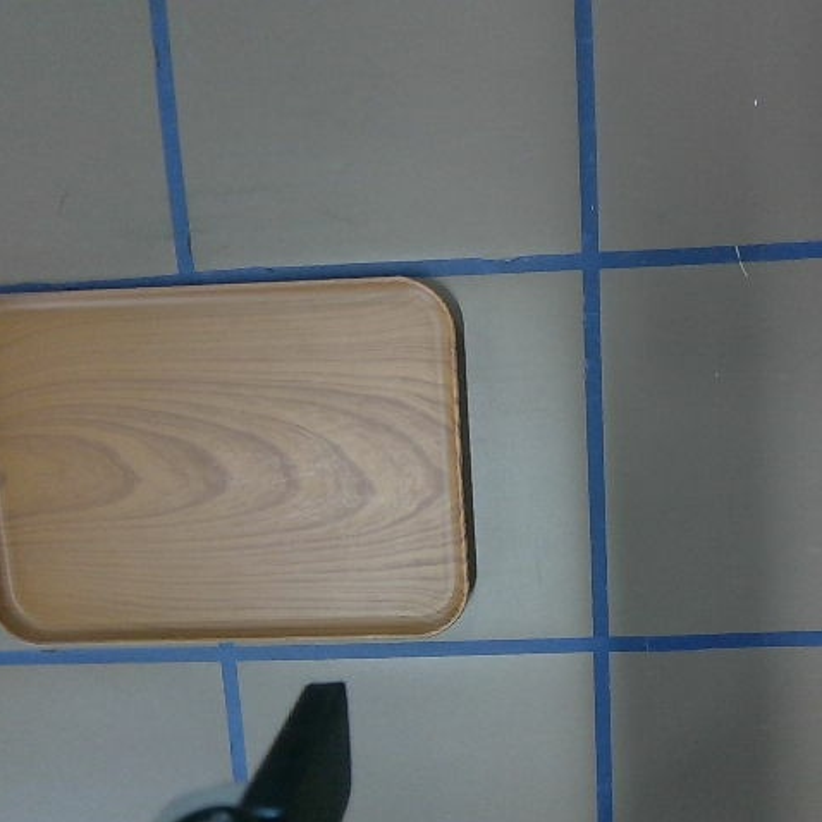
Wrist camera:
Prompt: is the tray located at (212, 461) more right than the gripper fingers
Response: no

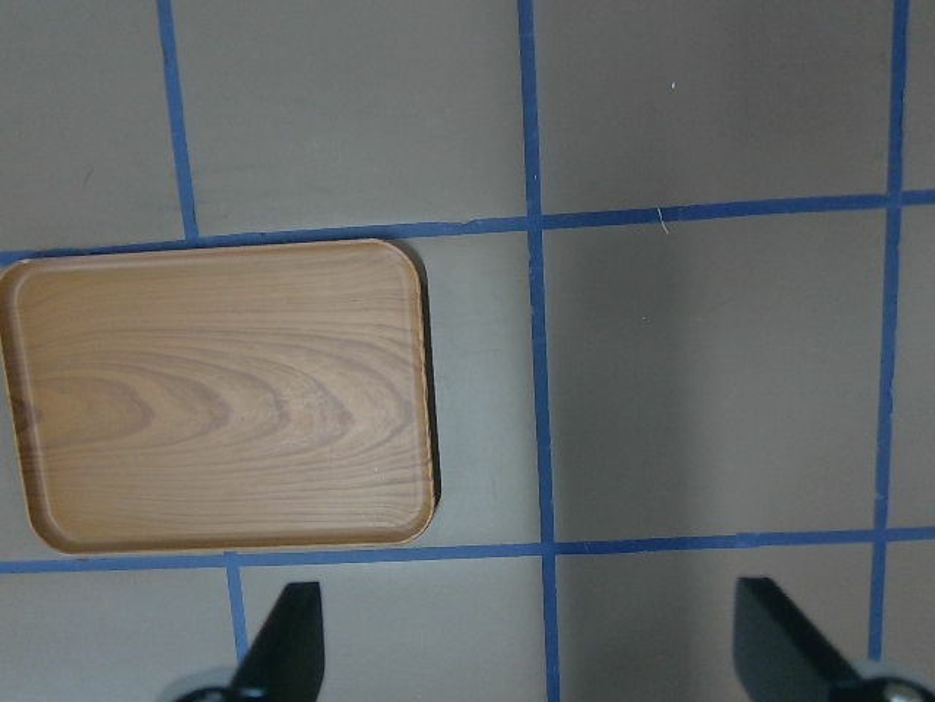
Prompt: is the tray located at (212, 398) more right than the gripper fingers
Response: no

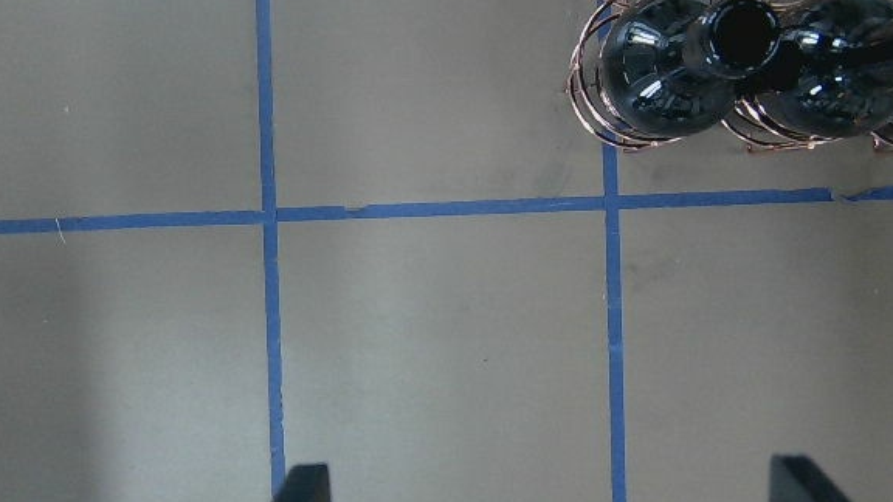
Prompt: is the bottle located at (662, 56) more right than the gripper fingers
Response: yes

